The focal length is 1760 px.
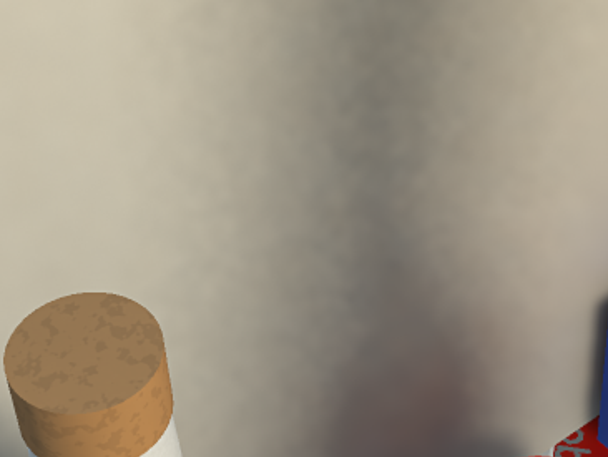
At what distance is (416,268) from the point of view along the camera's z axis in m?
0.56

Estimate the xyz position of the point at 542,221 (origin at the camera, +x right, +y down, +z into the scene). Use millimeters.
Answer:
(79, -2, 586)

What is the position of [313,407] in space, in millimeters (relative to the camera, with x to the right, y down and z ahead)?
(3, 57, 563)

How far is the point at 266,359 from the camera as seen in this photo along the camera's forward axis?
0.53 metres

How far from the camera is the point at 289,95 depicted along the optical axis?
18.52 inches

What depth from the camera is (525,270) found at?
597 mm

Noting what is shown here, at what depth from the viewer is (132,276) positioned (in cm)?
47.2

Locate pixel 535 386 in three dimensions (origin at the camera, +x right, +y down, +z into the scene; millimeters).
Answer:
(85, 58, 647)

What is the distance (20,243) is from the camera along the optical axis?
43.8 centimetres

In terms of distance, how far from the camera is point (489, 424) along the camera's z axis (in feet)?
2.10

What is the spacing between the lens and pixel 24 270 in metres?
0.44

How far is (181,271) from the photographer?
0.48 m
